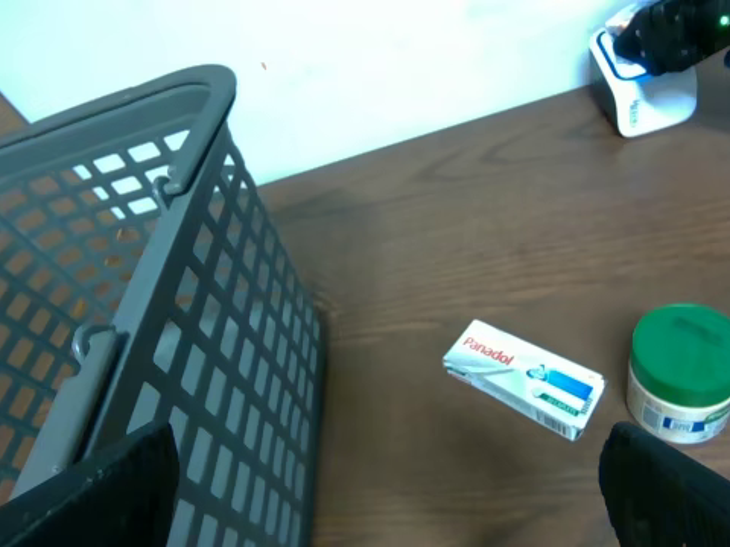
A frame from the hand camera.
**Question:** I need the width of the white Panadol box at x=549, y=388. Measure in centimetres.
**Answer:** 5.2cm

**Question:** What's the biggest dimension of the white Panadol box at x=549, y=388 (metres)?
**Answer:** 0.121m

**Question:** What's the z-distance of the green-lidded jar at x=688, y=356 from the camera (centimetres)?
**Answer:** 30.7cm

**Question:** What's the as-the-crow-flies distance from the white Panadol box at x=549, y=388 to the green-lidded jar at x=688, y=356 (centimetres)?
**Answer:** 10.1cm

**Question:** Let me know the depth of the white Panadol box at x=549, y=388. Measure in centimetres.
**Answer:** 37.6cm

